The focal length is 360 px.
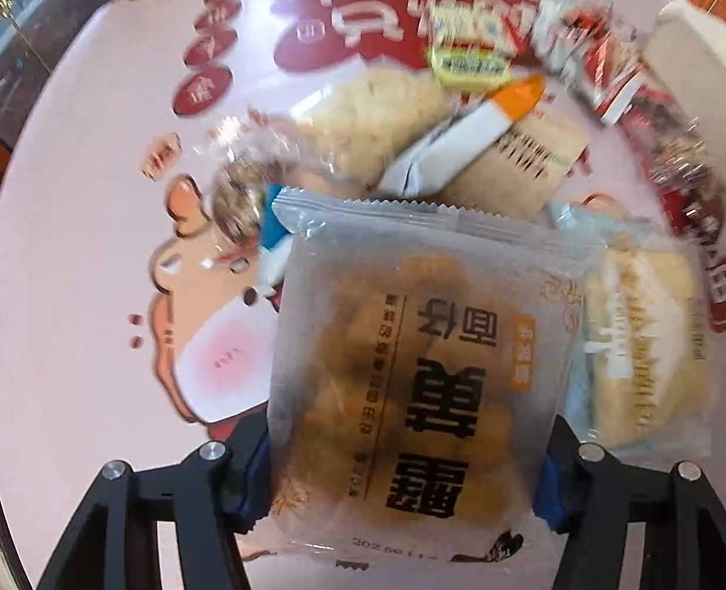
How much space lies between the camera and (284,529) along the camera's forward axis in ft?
0.272

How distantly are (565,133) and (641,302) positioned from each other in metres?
0.127

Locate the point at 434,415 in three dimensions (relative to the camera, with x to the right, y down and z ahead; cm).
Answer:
(1.6, 2.8, 7.8)

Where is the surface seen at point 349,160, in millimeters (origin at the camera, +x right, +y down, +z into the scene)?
(-8, -69, 177)

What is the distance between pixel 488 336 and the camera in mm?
80

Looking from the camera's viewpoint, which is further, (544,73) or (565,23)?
(544,73)

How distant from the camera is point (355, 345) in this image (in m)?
0.081

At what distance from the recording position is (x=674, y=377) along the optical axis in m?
0.134

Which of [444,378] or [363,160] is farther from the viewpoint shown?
[363,160]

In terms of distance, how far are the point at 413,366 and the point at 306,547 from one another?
0.199 ft

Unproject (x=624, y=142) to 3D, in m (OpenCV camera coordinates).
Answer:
(0.193, -0.115, 0.201)

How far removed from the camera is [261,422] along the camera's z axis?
0.091m

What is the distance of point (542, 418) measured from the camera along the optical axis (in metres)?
0.077

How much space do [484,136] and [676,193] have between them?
0.550 feet

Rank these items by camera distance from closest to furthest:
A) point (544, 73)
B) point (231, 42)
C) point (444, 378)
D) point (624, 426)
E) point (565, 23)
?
point (444, 378) → point (624, 426) → point (565, 23) → point (544, 73) → point (231, 42)

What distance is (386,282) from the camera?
82 mm

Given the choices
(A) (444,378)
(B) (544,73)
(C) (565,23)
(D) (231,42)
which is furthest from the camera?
(D) (231,42)

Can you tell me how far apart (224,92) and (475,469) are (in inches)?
11.18

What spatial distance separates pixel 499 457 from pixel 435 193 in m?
0.133

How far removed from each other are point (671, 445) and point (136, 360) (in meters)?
0.320

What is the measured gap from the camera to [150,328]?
0.612 ft

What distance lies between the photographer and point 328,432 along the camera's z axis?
8.1 cm

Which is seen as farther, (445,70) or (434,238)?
(445,70)
